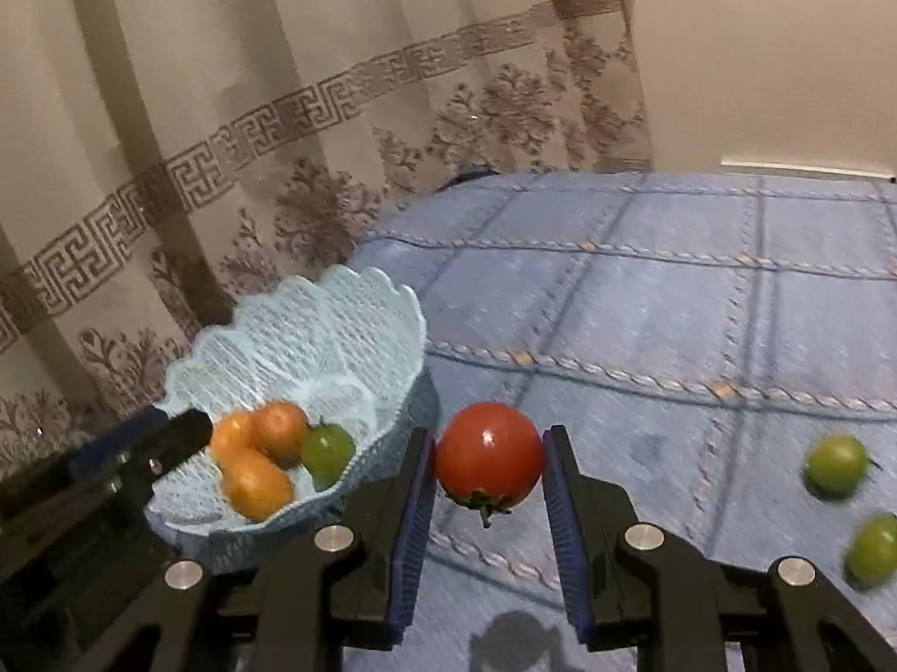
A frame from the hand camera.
Q: I'm wondering how far the red tomato at pixel [491, 451] is from the smaller green tomato at pixel [837, 462]. Roughly is fine. Write numbers in words.
A: one hundred seventy-five millimetres
Q: Could you tell me the width of the red tomato at pixel [491, 451]? Roughly is fine. Write numbers in words.
A: twenty-five millimetres
Q: Farther one, the smaller green tomato at pixel [837, 462] or the red tomato at pixel [491, 451]?
A: the smaller green tomato
